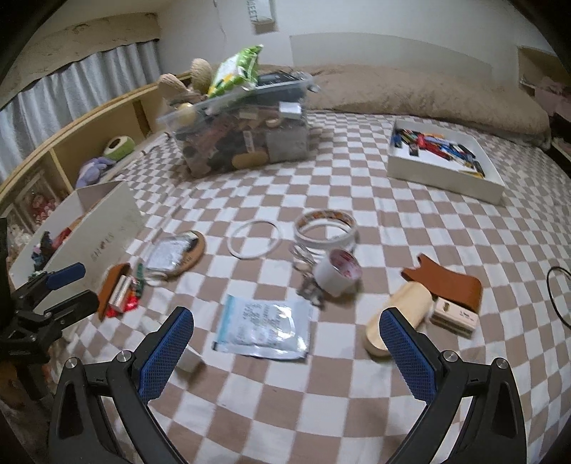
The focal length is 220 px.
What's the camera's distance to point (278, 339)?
about 20.4 centimetres

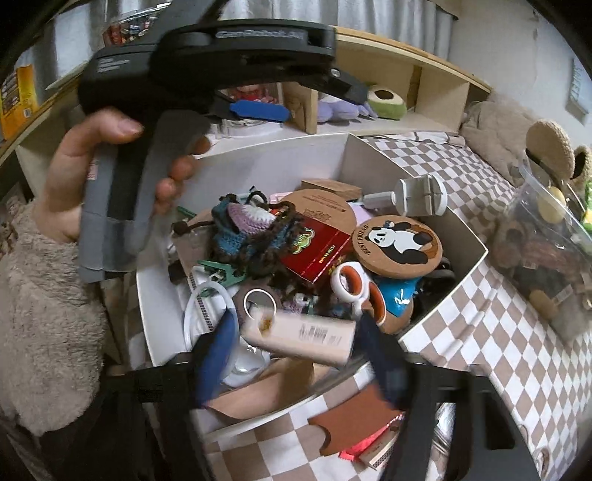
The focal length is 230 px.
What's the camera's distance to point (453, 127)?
about 68.3 centimetres

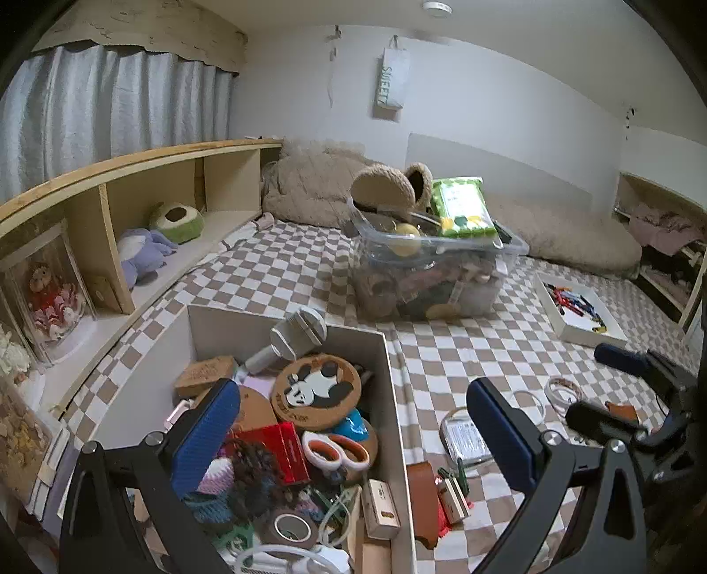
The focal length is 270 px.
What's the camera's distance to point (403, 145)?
about 109.2 centimetres

